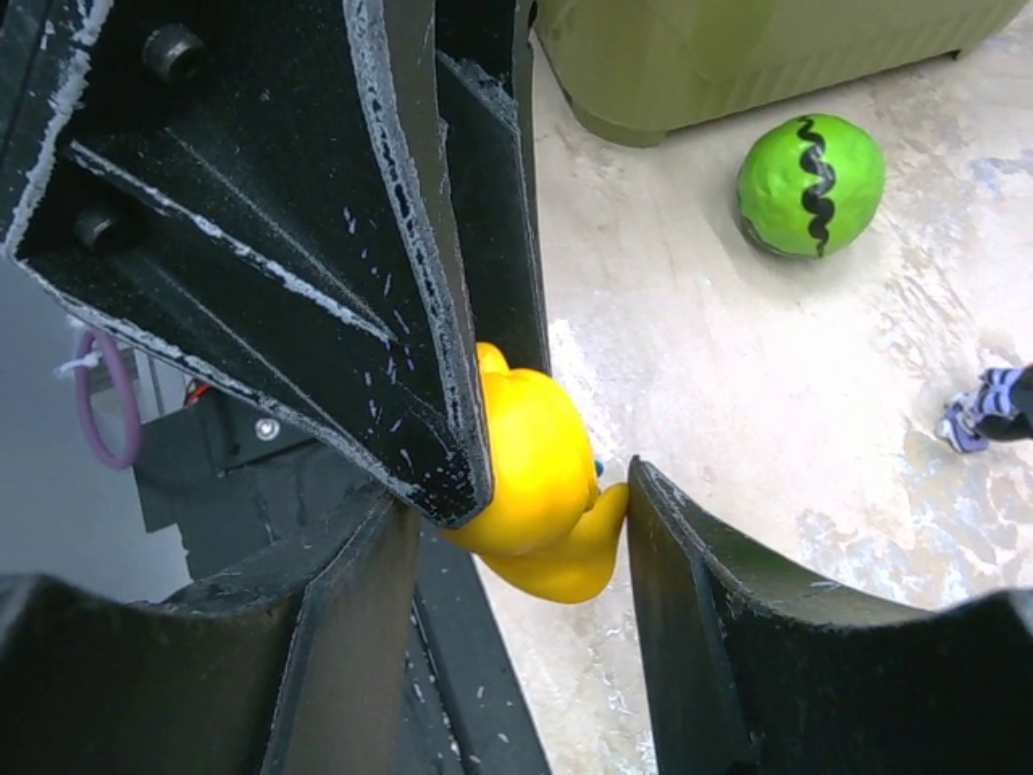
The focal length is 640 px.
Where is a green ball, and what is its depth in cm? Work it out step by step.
Position in the image: (812, 176)
Endpoints: (738, 177), (882, 192)
Apparent size = √((882 - 738)² + (192 - 177)²) = 145 px
True size ≈ 8.0 cm
Depth = focal length · true size / apparent size = 640 · 8.0 / 145 = 35.3 cm
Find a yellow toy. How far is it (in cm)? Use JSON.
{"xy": [546, 533], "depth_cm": 12.4}
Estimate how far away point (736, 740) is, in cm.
6.7
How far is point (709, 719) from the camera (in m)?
0.073
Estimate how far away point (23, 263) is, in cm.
8.6
